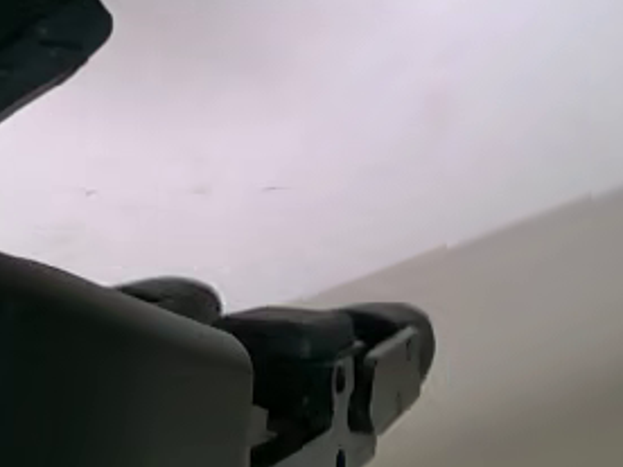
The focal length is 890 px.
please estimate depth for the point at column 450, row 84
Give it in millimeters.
Somewhere near 537 mm.
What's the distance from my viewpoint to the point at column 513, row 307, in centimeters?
Somewhere near 87.1 cm.
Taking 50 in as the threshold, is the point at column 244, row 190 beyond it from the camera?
No
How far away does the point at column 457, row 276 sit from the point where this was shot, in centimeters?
79.7 cm, roughly.
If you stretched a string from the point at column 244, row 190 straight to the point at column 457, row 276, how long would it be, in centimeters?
About 30.1 cm, straight-line.
